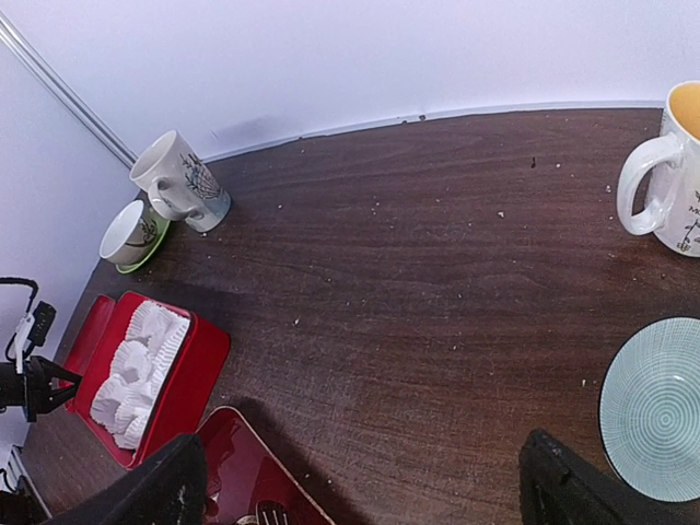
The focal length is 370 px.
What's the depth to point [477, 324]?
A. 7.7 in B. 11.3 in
B

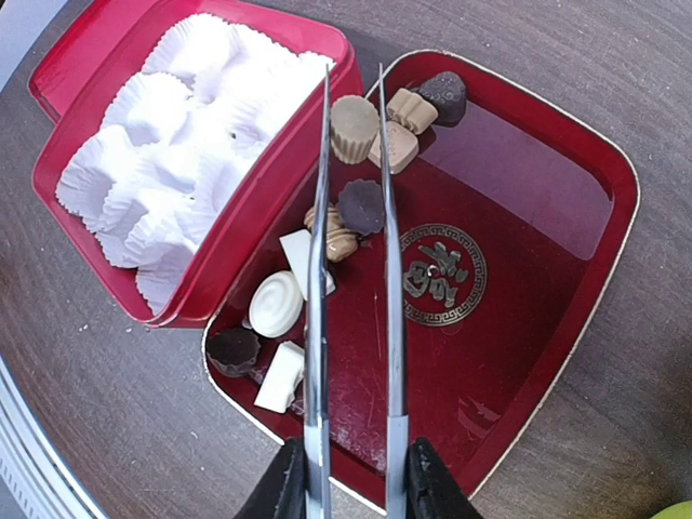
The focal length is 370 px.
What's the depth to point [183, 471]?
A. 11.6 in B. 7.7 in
B

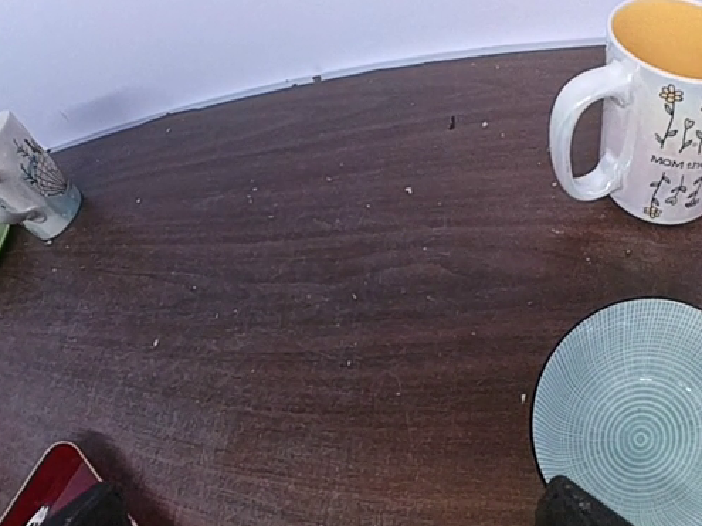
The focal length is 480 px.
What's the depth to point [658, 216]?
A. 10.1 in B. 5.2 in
A

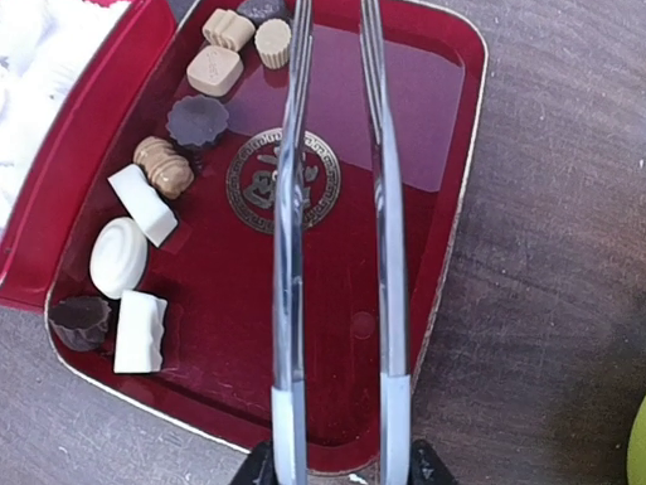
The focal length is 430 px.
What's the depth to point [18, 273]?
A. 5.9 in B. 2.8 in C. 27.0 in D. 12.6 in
A

